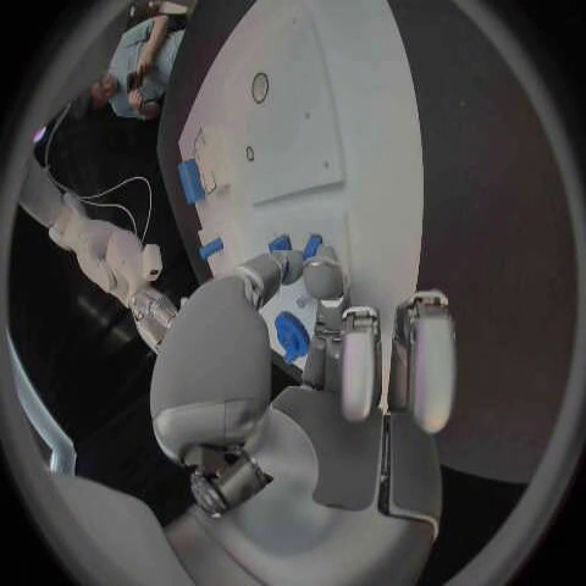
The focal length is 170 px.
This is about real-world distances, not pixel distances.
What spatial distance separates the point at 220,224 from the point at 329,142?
219 millimetres

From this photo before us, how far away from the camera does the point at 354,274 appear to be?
13.2 cm

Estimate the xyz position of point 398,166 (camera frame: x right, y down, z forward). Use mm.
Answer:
(62, -61, 76)

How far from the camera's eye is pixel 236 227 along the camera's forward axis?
220 millimetres

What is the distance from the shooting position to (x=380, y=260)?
11.2 centimetres

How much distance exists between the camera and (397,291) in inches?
4.43

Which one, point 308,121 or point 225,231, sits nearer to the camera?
point 308,121

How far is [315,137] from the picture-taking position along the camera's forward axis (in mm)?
93

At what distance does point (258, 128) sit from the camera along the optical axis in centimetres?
11.7

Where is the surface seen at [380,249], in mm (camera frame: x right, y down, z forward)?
(62, -25, 109)

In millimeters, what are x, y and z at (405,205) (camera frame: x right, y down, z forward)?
(69, -44, 84)

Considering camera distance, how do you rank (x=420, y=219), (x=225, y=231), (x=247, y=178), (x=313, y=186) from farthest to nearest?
(x=225, y=231), (x=247, y=178), (x=313, y=186), (x=420, y=219)

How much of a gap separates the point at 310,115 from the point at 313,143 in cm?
1.7

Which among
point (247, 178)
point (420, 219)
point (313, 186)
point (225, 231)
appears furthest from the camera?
point (225, 231)

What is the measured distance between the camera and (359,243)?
0.118m

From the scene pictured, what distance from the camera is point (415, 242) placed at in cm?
8.9

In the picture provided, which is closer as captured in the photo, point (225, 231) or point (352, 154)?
point (352, 154)

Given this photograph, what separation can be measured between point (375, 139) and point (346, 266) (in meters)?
0.077

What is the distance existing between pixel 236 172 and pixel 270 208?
5.9cm

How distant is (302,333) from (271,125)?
7.24 inches

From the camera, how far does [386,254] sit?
107 millimetres

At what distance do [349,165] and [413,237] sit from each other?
57 mm

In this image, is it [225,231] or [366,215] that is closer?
[366,215]
